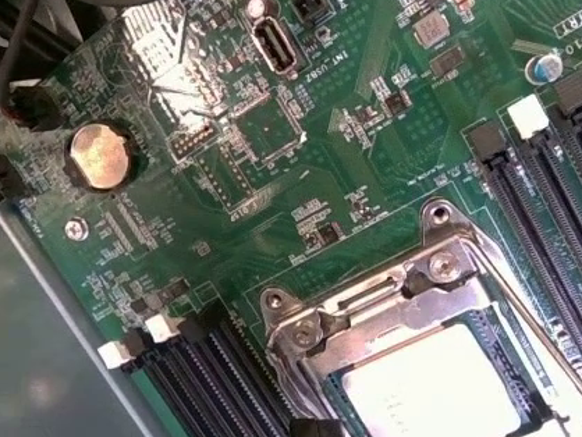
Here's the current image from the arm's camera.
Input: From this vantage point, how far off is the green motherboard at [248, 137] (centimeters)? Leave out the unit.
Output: 16.3
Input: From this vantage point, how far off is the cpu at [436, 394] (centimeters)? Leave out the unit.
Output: 15.9
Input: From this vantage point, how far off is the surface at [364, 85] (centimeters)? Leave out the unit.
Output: 15.3
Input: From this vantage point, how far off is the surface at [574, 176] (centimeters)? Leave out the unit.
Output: 14.3
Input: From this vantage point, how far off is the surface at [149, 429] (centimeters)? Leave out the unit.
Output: 18.7
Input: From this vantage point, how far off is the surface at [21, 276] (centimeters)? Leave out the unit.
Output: 17.5
